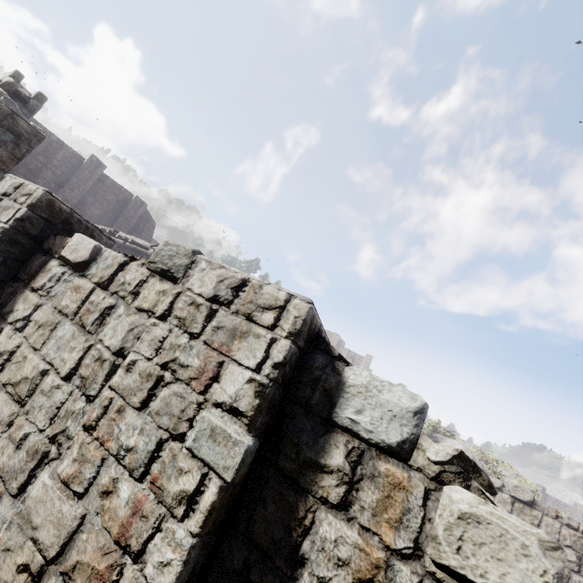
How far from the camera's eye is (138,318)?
3.12 meters

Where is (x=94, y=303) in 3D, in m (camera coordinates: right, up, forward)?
(-2.29, -0.14, 3.39)

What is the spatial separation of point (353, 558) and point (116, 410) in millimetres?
1961

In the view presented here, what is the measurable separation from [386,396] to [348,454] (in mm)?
493

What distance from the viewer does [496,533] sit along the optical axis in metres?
1.70

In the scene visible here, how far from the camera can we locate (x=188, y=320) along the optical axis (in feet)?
8.07

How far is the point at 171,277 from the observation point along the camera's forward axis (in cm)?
318

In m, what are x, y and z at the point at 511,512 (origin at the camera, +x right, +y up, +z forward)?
(6.45, -6.48, 8.55)

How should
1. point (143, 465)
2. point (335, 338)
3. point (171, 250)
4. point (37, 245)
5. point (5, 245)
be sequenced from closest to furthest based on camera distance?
point (143, 465) < point (171, 250) < point (5, 245) < point (37, 245) < point (335, 338)

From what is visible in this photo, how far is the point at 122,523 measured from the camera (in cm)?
190

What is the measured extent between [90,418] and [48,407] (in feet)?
3.53

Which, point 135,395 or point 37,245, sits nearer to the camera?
point 135,395

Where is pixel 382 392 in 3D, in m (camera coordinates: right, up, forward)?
(0.67, -0.75, 2.17)

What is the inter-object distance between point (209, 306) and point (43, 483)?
174cm

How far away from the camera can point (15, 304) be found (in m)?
3.74

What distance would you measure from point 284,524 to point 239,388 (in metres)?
0.97

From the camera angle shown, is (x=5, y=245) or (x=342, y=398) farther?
(x=5, y=245)

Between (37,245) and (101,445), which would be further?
(37,245)

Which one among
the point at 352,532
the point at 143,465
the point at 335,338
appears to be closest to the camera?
the point at 352,532

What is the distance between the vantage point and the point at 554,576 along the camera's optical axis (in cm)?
158

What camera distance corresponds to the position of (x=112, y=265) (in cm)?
360

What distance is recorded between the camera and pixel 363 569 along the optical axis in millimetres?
1808

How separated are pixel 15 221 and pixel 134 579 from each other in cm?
438
